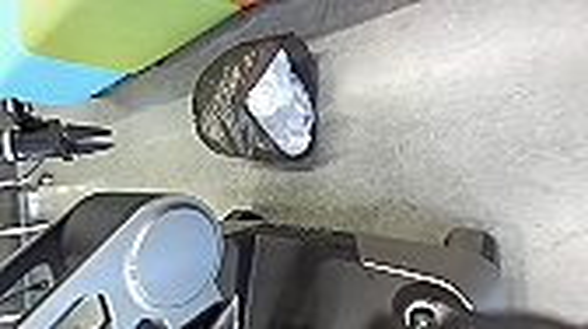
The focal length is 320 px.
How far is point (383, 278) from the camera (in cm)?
44.6
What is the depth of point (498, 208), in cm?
59.9
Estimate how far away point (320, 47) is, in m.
0.818
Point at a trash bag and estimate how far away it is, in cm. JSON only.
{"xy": [253, 103], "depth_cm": 66.5}
